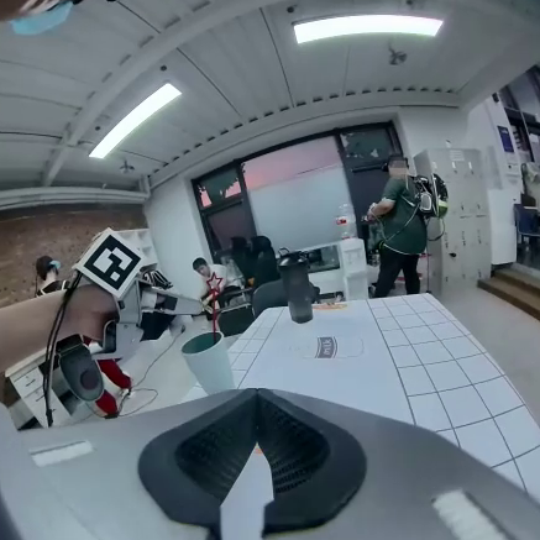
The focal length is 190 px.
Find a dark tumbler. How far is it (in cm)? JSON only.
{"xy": [298, 287], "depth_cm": 52.7}
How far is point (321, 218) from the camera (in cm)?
271.3
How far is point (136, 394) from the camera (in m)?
1.607
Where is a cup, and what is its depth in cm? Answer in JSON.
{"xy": [210, 361], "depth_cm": 29.3}
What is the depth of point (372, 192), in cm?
233.7
